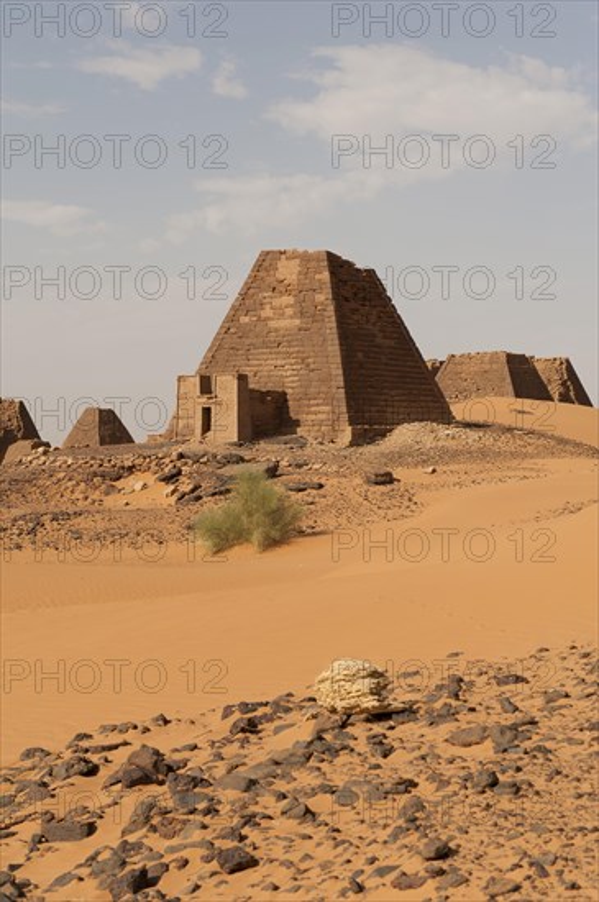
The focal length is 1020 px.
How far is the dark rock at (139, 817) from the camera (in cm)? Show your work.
Edges: (158, 798), (122, 836)
Physical span ≈ 26.9 cm
Span in pixels = sqrt((158 - 122)^2 + (836 - 798)^2) = 52 px
Distance from the camera = focal length * physical span / span in pixels = 1020 * 26.9 / 52 = 527.7 cm
